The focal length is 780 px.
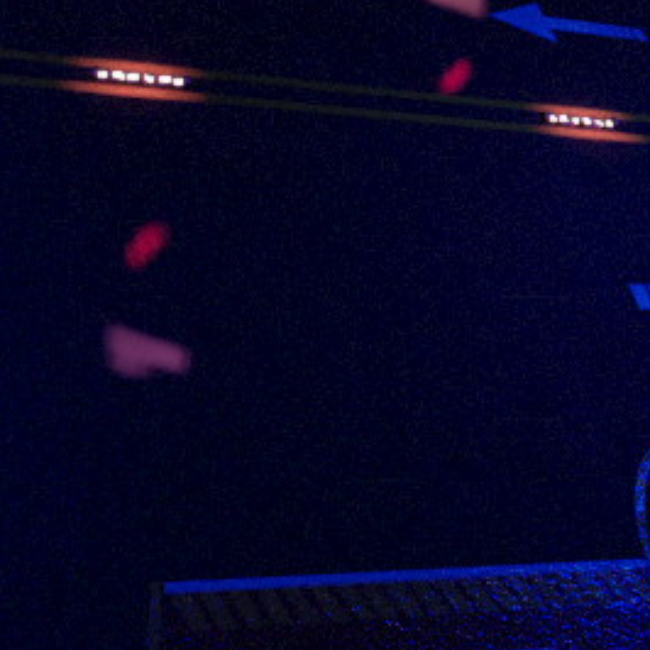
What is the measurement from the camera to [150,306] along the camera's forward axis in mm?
7710

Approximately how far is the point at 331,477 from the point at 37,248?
3.59 meters

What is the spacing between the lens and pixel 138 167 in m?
8.63

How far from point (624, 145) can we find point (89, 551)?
8.62 m

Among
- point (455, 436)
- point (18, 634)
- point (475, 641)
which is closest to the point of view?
point (18, 634)

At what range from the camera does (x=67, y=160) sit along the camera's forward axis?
8.46 meters

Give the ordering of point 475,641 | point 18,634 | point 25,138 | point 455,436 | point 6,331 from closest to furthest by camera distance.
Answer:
point 18,634, point 475,641, point 6,331, point 455,436, point 25,138

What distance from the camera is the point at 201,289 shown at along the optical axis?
795cm

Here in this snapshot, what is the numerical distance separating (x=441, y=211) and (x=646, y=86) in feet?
16.8

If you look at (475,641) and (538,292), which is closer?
(475,641)

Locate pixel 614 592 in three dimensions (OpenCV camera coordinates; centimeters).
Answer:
(244, 214, 726)

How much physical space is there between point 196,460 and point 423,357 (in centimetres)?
248

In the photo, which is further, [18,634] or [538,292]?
[538,292]

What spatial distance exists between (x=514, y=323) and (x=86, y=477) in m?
4.55

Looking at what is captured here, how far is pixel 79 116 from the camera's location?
8858mm

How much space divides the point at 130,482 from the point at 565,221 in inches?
236

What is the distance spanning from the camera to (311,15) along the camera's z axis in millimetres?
11024

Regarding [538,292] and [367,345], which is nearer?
[367,345]

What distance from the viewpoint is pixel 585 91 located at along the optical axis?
11.5m

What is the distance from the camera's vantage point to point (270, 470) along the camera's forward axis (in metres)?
7.12

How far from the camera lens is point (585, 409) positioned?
27.0 feet

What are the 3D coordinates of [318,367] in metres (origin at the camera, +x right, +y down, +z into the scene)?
(-0.06, 0.34, 7.77)

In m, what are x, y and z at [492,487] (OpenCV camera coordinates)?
(1.50, 1.36, 7.52)
